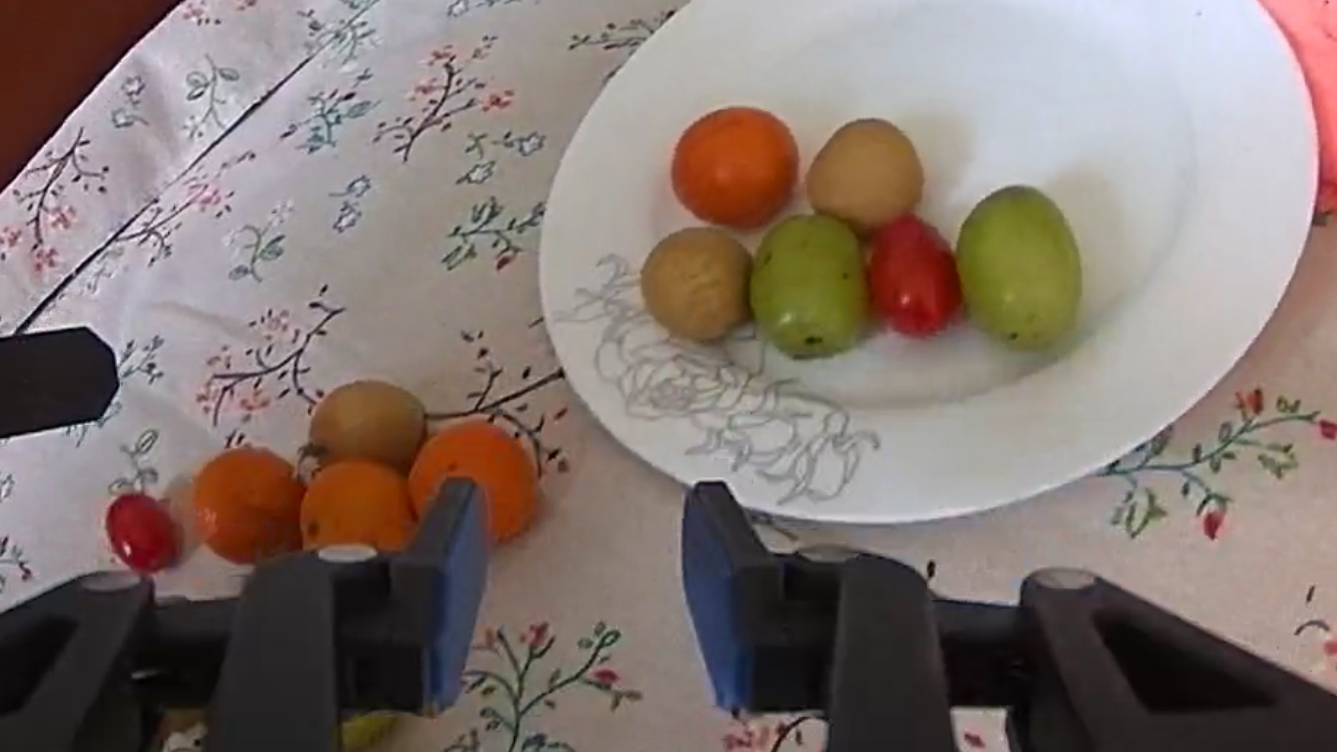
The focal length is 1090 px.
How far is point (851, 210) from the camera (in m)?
0.257
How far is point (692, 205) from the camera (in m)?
0.284
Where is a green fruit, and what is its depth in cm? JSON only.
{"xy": [1013, 253], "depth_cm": 21.9}
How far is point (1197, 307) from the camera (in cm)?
20.6
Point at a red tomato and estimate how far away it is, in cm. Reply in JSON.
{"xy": [908, 273], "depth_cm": 23.6}
